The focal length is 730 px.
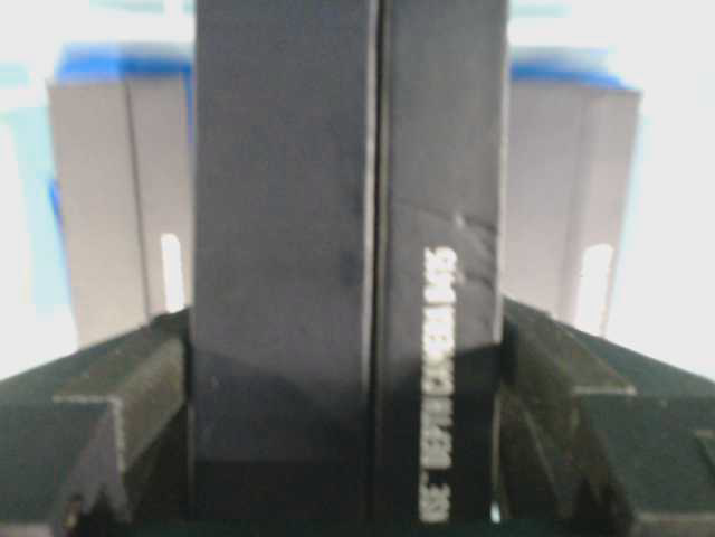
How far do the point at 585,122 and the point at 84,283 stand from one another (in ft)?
0.658

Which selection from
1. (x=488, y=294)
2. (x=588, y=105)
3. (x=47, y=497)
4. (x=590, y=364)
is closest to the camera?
(x=47, y=497)

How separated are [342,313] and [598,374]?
0.142ft

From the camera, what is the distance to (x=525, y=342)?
0.373ft

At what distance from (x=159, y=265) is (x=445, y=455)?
0.609 feet

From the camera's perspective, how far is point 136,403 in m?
0.098

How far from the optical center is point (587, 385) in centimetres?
9.6

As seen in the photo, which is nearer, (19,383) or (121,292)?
(19,383)

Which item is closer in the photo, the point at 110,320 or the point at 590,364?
the point at 590,364

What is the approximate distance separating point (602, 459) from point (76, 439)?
0.199ft

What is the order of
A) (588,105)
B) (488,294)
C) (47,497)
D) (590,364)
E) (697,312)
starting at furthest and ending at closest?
(697,312) > (588,105) > (488,294) > (590,364) > (47,497)

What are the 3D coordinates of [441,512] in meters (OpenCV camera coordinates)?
(0.016, 0.042, 0.129)

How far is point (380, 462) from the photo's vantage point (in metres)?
0.128

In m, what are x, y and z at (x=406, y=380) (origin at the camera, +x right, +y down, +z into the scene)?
(0.009, 0.018, 0.126)

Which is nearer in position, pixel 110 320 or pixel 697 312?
pixel 110 320

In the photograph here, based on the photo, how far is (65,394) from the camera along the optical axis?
0.094m

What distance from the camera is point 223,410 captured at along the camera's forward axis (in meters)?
0.126

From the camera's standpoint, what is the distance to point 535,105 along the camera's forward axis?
26.2 cm

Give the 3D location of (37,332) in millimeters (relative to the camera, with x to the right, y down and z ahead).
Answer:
(-149, 26, 342)

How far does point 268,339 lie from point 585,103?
0.184 meters

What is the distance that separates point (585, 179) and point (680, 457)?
204 mm

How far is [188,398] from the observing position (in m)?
0.118

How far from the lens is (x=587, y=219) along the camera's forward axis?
27.4 cm
